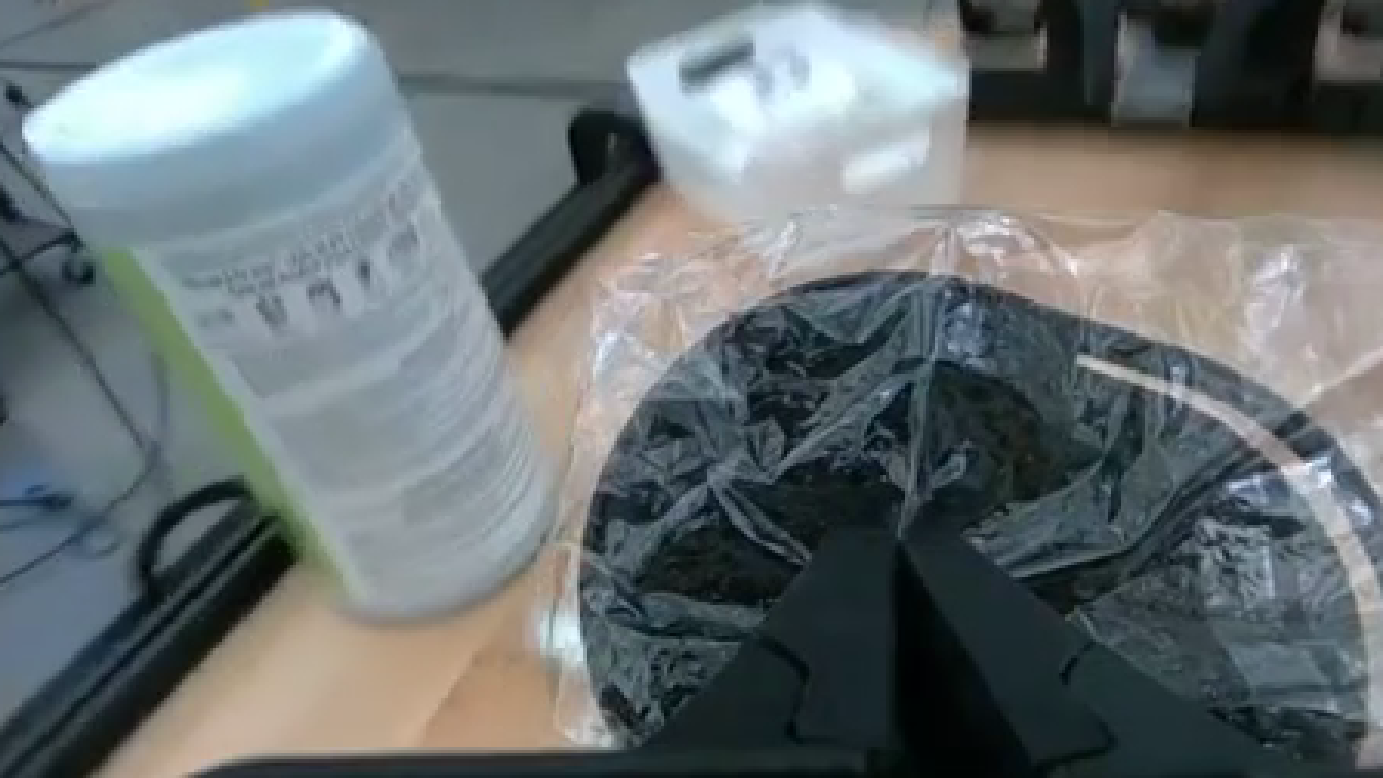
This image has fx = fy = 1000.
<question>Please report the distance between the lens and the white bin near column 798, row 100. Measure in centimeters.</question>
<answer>~58.5 cm.</answer>
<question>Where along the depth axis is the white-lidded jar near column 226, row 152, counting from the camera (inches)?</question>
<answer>~11.0 in.</answer>
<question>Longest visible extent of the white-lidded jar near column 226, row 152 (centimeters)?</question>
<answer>~22.9 cm.</answer>
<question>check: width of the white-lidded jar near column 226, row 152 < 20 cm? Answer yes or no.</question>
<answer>Yes.</answer>
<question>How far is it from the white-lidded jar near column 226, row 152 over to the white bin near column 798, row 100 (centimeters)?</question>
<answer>~35.8 cm.</answer>
